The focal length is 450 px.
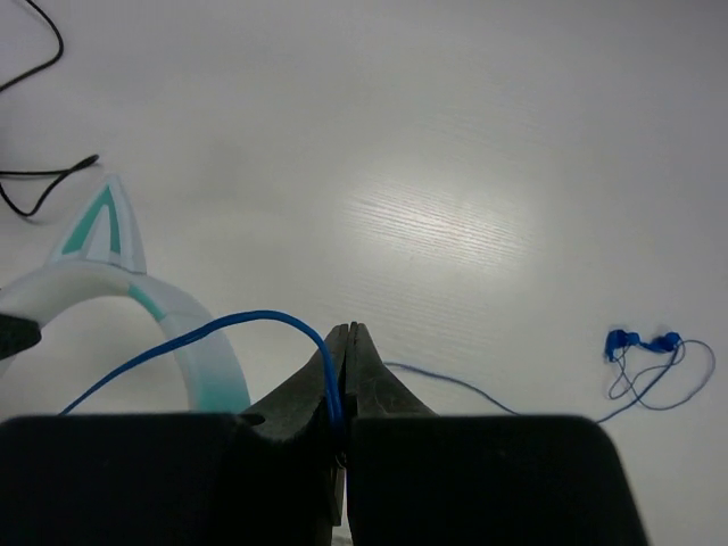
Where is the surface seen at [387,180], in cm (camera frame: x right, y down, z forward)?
(1.9, -8.8, 41.4)

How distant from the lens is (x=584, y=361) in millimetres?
410

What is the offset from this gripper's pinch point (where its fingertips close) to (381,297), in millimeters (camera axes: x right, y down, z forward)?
(19, 0, 253)

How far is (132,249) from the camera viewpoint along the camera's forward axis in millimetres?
183

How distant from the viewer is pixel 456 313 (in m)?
0.406

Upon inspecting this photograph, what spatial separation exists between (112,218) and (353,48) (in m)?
0.318

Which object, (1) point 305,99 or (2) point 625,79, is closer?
(1) point 305,99

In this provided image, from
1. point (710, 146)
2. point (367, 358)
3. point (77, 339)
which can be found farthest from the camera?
point (710, 146)

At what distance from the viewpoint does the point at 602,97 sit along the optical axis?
1.441ft

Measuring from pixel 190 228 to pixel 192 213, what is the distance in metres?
0.013

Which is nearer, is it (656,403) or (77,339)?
(77,339)

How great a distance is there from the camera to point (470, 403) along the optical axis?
15.69 inches

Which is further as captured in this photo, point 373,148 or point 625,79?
point 625,79

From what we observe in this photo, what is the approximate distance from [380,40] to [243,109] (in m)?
0.146

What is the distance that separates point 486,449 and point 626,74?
528 millimetres

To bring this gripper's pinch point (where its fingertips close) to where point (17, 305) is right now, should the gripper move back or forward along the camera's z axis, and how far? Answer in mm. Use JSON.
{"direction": "forward", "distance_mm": 50}

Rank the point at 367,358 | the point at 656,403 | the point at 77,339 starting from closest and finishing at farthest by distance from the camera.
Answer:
the point at 367,358
the point at 77,339
the point at 656,403

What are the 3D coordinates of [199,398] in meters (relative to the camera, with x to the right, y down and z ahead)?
(-0.059, 0.043, 0.158)

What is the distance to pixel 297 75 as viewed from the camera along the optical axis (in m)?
0.418

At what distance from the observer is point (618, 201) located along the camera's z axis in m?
0.429

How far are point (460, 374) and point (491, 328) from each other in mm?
51

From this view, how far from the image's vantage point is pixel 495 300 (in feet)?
1.344

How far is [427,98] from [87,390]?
399 millimetres

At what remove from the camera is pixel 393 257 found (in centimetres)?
40.7

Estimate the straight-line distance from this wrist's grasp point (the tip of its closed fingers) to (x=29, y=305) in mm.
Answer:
156

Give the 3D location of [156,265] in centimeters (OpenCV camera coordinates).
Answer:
(-18.3, -0.9, 39.1)

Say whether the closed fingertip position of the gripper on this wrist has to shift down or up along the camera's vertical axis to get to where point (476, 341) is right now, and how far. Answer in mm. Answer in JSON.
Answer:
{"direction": "down", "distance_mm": 40}
